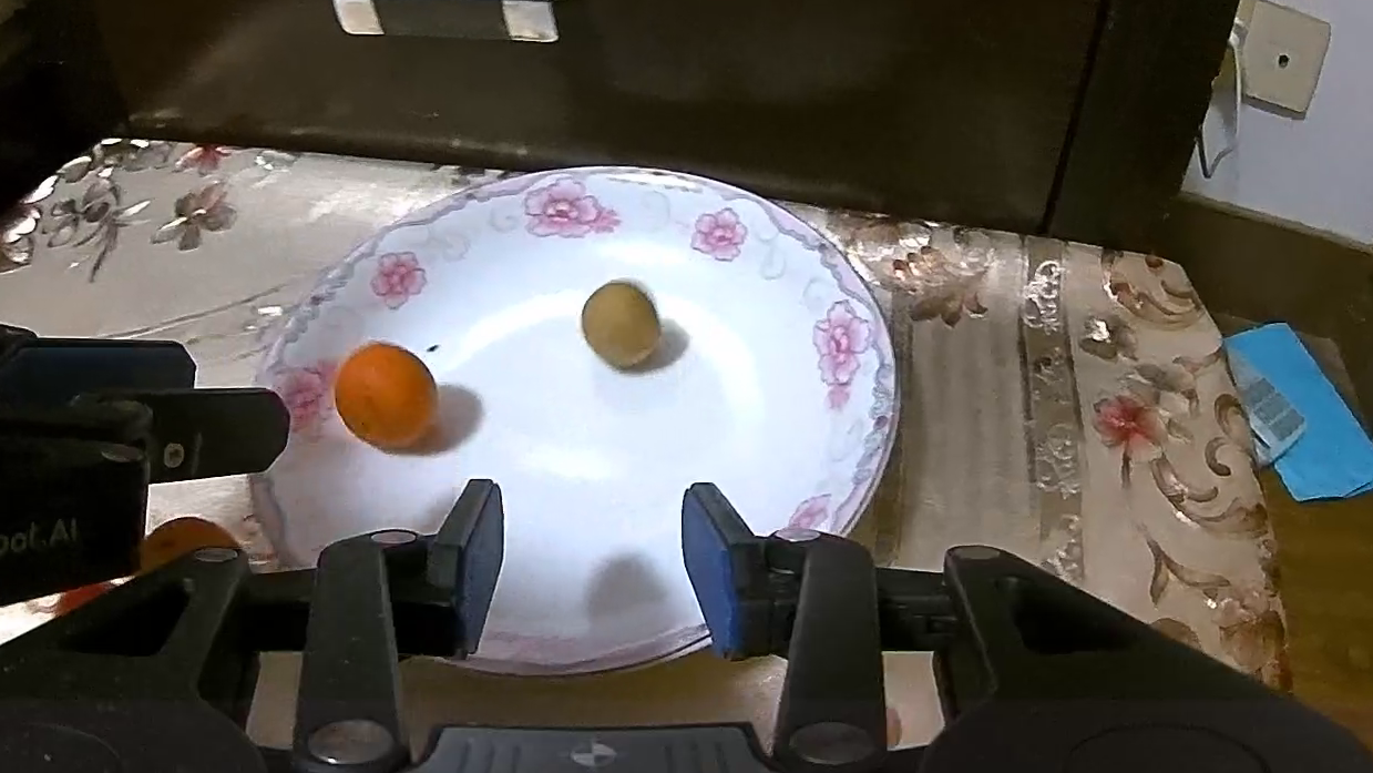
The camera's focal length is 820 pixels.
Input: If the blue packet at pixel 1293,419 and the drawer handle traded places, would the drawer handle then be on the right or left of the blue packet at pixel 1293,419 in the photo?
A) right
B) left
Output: A
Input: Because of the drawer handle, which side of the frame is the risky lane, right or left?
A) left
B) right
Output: A
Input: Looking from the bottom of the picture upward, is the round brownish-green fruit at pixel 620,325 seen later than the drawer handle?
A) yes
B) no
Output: B
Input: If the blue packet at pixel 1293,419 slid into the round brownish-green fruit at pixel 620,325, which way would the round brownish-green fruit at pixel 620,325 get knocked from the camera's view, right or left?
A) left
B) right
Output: A
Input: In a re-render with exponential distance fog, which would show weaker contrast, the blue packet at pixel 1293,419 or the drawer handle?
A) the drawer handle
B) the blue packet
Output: B
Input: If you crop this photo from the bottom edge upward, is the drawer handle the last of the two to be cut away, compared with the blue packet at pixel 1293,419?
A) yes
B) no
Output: A
